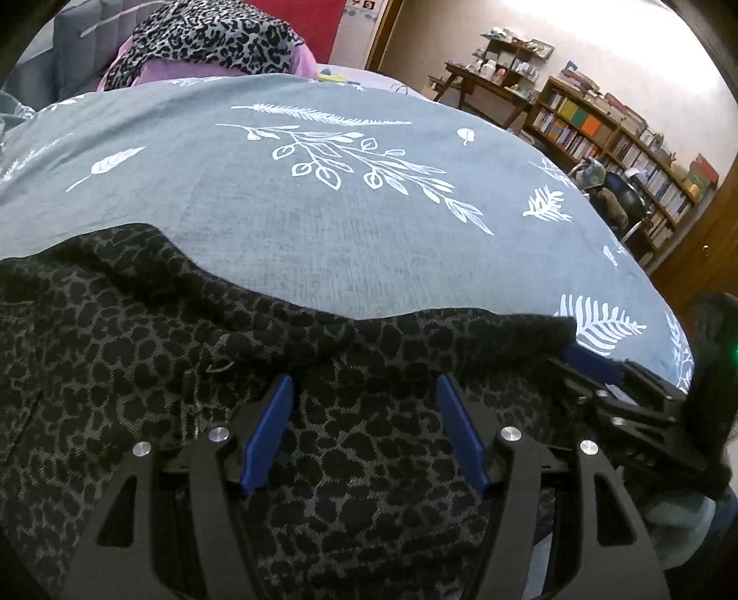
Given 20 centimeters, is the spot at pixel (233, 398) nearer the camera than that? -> yes
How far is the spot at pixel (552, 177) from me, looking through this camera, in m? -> 0.578 meters
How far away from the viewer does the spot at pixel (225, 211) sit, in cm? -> 19.9 centimeters
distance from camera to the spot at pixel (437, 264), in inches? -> 9.2 inches
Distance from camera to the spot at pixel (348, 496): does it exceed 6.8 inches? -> no
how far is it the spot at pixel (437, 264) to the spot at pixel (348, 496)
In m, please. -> 0.190 meters
